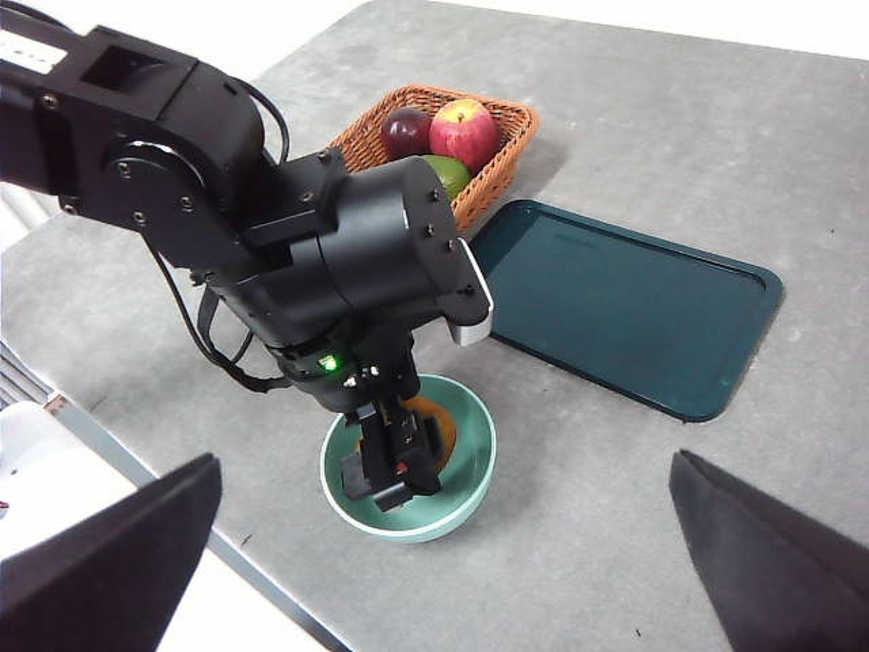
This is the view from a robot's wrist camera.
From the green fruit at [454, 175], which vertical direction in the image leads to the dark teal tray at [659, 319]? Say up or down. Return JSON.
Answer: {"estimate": "down"}
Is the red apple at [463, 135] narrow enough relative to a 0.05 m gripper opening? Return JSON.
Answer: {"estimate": false}
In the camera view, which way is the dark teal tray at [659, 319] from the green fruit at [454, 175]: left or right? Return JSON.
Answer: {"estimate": "right"}
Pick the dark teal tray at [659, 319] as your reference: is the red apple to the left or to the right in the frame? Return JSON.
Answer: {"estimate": "left"}
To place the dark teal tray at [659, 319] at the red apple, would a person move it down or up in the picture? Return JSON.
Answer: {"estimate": "up"}
